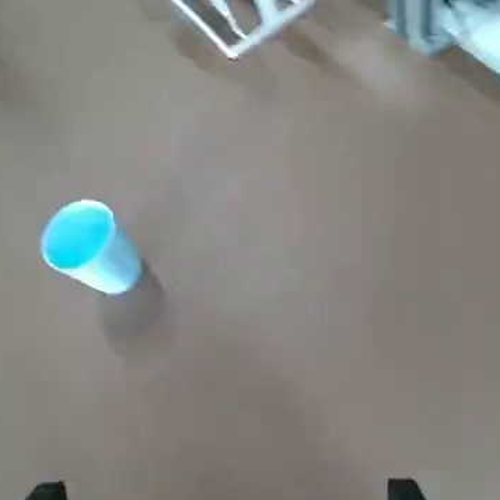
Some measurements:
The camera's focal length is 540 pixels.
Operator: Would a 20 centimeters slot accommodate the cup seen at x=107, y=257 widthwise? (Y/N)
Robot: Y
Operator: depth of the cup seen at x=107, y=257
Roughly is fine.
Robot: 51 centimeters
